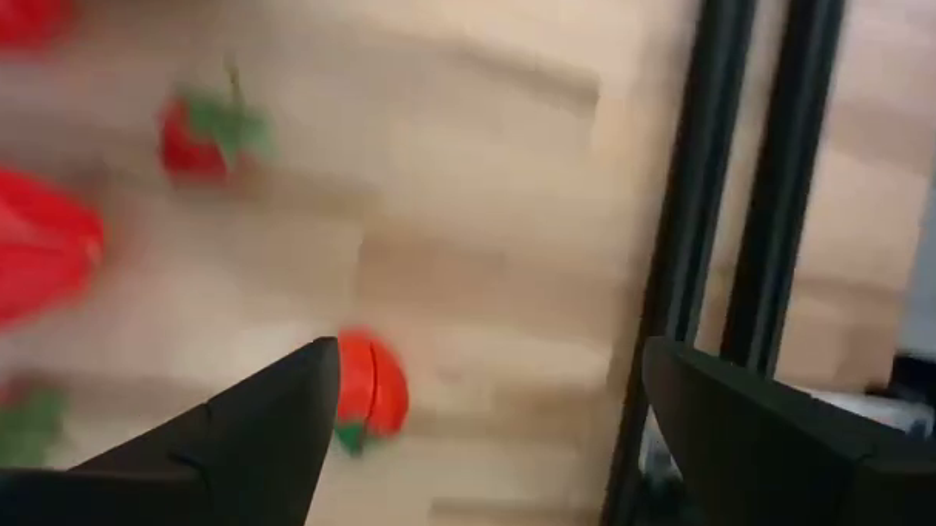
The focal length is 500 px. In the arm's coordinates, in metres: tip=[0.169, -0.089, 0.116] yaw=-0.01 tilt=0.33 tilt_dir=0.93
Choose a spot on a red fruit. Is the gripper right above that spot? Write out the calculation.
Red fruit: pixel (14, 22)
Where the gripper would land: (425, 287)
Offset right in the image ≈ -0.148 m
Offset up in the image ≈ 0.099 m
Image right, in the arm's axes = (cos(yaw), sin(yaw)) = (cos(-0.01), sin(-0.01)) = (1.000, -0.010)
Image up, in the arm's axes = (-sin(yaw), cos(yaw)) = (0.010, 1.000)
Move = offset right × image right + offset up × image up = -0.148 × (1.000, -0.010) + 0.099 × (0.010, 1.000) = (-0.147, 0.100) m
Goal = tip + move = (0.169, -0.089) + (-0.147, 0.100) = (0.022, 0.011) m
Distance to move = √((-0.147)² + 0.100²) = 0.178 m
Lined up (within 0.02 m)? 0.178 ≥ 0.02, so no
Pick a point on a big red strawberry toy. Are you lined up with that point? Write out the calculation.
Big red strawberry toy: pixel (216, 133)
Where the gripper would land: (425, 287)
Offset right in the image ≈ -0.084 m
Offset up in the image ≈ 0.063 m
Image right, in the arm's axes = (cos(yaw), sin(yaw)) = (cos(-0.01), sin(-0.01)) = (1.000, -0.010)
Image up, in the arm's axes = (-sin(yaw), cos(yaw)) = (0.010, 1.000)
Move = offset right × image right + offset up × image up = -0.084 × (1.000, -0.010) + 0.063 × (0.010, 1.000) = (-0.083, 0.064) m
Goal = tip + move = (0.169, -0.089) + (-0.083, 0.064) = (0.086, -0.025) m
Distance to move = √((-0.083)² + 0.064²) = 0.105 m
Lined up (within 0.02 m)? 0.105 ≥ 0.02, so no
